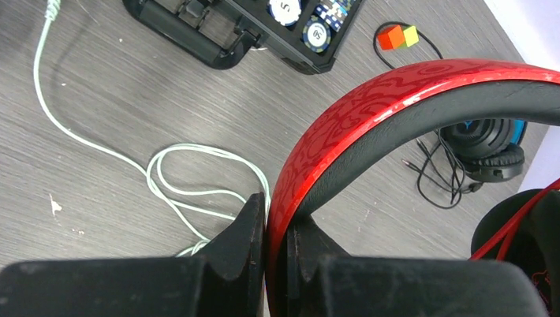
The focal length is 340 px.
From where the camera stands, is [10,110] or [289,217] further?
[10,110]

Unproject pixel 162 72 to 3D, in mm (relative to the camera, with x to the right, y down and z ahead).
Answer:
(-132, -97, 385)

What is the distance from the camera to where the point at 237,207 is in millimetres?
451

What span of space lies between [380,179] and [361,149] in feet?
1.61

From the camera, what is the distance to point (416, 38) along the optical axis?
517mm

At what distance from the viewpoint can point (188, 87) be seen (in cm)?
40.0

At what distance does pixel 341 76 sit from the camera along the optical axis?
49.6 cm

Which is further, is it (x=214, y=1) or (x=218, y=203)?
(x=218, y=203)

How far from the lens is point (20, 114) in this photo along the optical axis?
0.33m

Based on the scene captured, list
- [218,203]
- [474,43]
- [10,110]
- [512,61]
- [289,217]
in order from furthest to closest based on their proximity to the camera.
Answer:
[512,61] > [474,43] > [218,203] > [10,110] > [289,217]

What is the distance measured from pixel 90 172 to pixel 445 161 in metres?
0.57

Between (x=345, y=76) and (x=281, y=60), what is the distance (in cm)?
10.6

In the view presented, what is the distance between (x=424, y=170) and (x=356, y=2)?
0.33 m

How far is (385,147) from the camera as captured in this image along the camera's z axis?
0.10 metres

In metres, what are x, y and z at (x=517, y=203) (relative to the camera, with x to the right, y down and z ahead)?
(0.108, 0.020, 0.154)

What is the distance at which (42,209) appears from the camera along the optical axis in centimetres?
35.1

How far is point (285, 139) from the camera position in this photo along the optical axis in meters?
0.47
